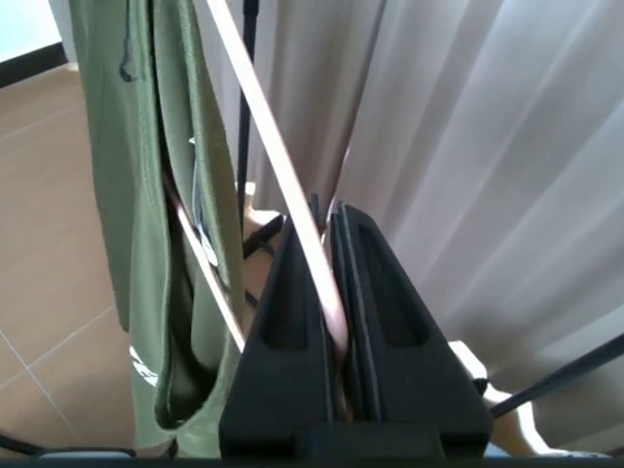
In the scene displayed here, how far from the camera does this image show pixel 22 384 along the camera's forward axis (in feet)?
3.313

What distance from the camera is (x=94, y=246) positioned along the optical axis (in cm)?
126.5

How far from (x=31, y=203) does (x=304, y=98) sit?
38.29 inches

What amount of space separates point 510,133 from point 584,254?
26.9cm

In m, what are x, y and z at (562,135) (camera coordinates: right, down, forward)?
(0.379, -0.149, 0.654)

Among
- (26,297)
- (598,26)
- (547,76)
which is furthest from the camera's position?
(26,297)

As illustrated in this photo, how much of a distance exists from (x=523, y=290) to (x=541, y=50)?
1.740ft

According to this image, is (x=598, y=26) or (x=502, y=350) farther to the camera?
(x=502, y=350)

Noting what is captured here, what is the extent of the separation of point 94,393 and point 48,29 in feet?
4.917

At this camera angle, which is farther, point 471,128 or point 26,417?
point 26,417

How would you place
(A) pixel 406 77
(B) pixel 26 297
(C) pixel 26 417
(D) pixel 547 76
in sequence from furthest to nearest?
(B) pixel 26 297 > (C) pixel 26 417 > (A) pixel 406 77 > (D) pixel 547 76

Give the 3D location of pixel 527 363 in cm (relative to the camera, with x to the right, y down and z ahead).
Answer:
(49.9, 30.1, 99.8)

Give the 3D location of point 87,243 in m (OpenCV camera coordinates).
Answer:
(-0.686, 0.030, 1.268)

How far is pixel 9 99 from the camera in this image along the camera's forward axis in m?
1.597

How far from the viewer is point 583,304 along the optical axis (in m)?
0.820

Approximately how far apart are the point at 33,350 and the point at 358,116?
997 millimetres

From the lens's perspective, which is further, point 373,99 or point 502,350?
point 502,350

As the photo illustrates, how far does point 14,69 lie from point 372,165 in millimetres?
1603

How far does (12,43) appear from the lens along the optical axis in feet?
5.286

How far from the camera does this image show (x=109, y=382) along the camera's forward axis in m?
1.043

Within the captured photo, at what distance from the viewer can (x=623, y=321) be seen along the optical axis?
766 millimetres

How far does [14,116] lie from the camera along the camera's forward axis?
1548mm

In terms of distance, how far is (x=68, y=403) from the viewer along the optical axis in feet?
3.282
